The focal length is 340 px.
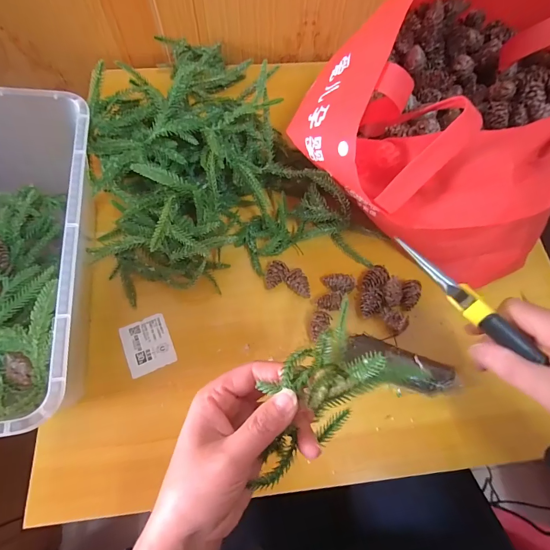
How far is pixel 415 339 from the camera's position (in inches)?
18.62

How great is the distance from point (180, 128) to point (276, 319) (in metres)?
0.231

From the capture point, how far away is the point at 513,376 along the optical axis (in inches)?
8.78

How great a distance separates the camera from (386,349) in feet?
1.157

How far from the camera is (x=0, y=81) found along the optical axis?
1.856ft

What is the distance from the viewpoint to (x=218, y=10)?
496mm

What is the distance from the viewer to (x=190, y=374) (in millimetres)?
358

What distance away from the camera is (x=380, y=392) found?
0.362 m

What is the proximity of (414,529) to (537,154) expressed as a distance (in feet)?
1.391

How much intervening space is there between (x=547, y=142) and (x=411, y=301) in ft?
0.635

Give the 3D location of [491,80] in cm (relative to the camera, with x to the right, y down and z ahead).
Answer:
(25.2, -22.7, 39.9)

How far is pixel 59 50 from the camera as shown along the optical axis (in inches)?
20.87

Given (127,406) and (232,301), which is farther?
(232,301)

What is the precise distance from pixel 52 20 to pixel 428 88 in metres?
0.528

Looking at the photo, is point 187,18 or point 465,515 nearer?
point 465,515

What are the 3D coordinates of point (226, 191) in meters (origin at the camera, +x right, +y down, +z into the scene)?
(-0.062, -0.106, 0.434)

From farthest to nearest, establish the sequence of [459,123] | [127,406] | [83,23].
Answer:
[83,23], [127,406], [459,123]

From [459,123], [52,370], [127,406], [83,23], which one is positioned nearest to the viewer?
[52,370]

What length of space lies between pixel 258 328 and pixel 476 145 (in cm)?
26.7

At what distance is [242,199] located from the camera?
0.432m

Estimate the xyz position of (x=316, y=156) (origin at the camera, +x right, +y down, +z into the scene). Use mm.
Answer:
(39, -112, 322)

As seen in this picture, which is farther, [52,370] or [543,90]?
[543,90]

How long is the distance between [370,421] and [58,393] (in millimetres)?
280
